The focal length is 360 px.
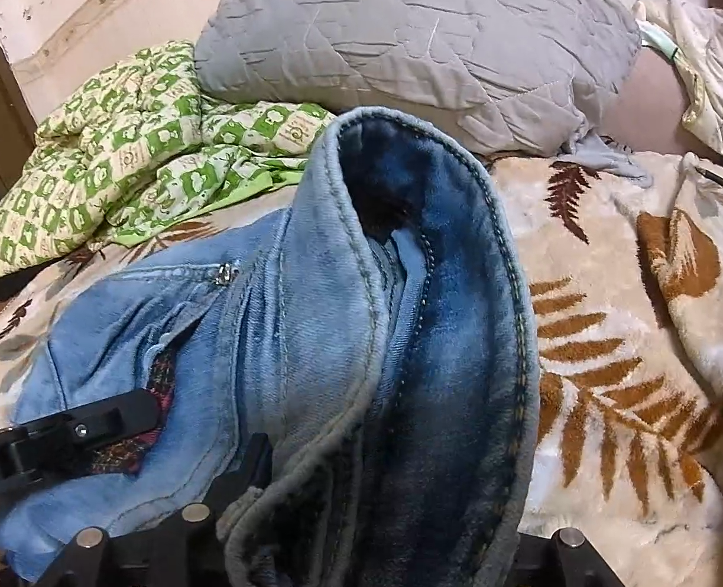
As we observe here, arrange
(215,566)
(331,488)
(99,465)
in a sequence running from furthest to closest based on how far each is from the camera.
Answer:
(99,465), (331,488), (215,566)

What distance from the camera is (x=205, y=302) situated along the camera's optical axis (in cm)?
14.6

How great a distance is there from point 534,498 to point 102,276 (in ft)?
1.358

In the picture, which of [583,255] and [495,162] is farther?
[495,162]

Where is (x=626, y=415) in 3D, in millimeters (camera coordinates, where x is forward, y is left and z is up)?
(124, -121, -48)

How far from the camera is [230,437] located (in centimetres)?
11.3

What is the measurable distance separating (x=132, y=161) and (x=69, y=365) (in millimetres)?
315

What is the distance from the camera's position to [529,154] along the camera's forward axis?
30.4 cm

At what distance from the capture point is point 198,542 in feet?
0.199

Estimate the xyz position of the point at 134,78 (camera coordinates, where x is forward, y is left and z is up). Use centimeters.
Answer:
(41.6, 33.6, 35.8)

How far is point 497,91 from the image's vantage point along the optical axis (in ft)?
0.911

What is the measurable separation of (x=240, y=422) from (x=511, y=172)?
30.3 cm

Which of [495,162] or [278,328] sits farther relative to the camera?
[495,162]

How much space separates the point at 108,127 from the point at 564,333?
1.761 ft

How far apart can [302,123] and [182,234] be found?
0.179 m

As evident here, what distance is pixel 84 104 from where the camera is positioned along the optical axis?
0.430 m

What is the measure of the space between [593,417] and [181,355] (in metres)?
0.181

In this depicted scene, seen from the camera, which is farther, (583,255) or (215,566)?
(583,255)

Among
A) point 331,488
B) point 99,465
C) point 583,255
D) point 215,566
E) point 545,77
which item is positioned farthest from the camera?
point 545,77

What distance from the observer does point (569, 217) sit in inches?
9.71

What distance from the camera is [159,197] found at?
36.0 centimetres

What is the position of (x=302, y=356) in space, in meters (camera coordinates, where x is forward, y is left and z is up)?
(0.100, 0.017, -0.018)

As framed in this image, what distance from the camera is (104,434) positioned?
10.3 centimetres
